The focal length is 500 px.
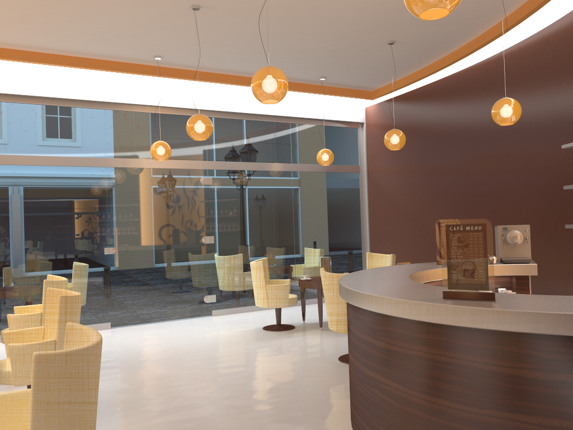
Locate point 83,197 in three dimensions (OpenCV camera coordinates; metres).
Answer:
(-3.08, -0.27, 7.52)

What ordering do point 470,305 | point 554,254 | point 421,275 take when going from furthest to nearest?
1. point 554,254
2. point 421,275
3. point 470,305

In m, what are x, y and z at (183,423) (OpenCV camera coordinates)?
(-0.80, 1.62, 3.87)

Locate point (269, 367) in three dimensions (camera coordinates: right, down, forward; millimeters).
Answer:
(-183, 1626, 5313)

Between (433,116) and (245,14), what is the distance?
386 cm

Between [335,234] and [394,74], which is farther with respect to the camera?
[335,234]

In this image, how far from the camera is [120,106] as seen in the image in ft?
25.6

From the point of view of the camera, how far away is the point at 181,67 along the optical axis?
25.2ft

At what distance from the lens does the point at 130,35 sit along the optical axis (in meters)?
6.35

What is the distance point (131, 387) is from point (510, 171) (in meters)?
5.43

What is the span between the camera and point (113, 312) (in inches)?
302

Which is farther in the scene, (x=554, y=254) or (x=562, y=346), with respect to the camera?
(x=554, y=254)

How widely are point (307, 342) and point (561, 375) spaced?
437 centimetres

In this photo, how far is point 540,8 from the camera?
5.59 m

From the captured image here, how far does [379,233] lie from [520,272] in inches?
208

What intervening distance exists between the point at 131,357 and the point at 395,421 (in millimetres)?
4018

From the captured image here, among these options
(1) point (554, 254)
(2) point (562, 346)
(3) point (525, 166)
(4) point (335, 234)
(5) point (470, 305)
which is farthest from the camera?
(4) point (335, 234)

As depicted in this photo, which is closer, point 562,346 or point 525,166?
point 562,346

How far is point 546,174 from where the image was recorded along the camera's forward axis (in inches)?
240

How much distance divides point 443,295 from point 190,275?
617 centimetres

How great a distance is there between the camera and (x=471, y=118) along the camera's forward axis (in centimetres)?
745

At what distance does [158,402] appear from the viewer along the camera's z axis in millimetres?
4334

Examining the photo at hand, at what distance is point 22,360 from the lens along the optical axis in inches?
149
